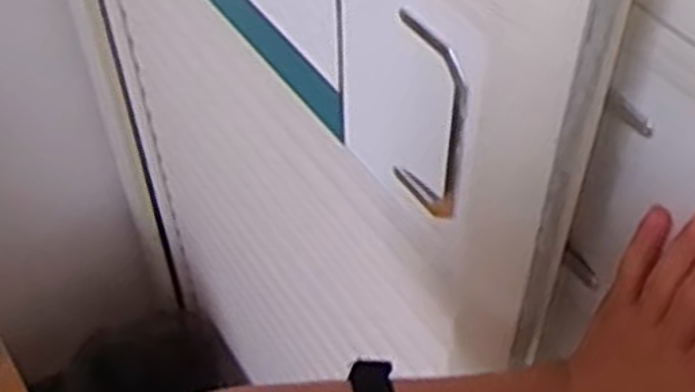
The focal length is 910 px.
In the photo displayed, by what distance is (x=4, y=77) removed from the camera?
1057 mm

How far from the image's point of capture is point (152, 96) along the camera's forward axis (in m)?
1.10

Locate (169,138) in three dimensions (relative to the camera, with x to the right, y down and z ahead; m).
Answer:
(-0.229, -0.074, 1.149)

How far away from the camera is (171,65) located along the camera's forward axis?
41.65 inches

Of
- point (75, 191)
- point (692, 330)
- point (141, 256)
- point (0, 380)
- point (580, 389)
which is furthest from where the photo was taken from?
point (141, 256)

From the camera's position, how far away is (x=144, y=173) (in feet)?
4.05

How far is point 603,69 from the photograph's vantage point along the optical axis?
1.214 feet

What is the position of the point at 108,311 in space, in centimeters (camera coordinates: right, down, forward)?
(-36.7, 17.7, 137.8)

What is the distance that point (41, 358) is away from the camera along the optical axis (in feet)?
4.46

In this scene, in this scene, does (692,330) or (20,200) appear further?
(20,200)

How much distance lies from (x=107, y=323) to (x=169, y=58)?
51.9cm

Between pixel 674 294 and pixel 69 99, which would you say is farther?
pixel 69 99

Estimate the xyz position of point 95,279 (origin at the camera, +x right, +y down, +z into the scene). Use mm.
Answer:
(-376, 124, 1334)

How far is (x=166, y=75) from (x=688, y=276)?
0.77 m

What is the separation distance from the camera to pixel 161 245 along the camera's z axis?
53.25 inches

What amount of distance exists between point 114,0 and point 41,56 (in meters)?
0.14

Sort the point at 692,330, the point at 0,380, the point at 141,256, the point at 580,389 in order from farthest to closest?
the point at 141,256 → the point at 0,380 → the point at 580,389 → the point at 692,330

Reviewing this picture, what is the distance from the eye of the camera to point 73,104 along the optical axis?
113.4 centimetres

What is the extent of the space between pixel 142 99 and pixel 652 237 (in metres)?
0.79

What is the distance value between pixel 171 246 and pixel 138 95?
0.32m

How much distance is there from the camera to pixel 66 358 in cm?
137.7

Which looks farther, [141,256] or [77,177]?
[141,256]

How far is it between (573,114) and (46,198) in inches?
37.98
